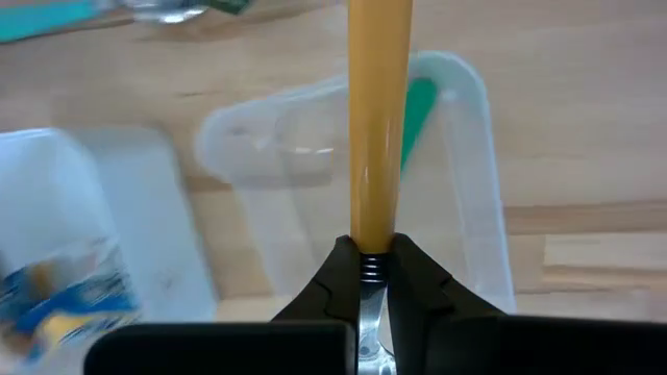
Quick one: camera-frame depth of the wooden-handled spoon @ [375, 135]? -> 9cm
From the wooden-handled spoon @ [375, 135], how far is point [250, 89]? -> 17cm
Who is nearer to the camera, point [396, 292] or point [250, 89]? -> point [396, 292]
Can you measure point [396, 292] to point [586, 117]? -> 20cm
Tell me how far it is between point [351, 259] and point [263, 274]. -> 22cm
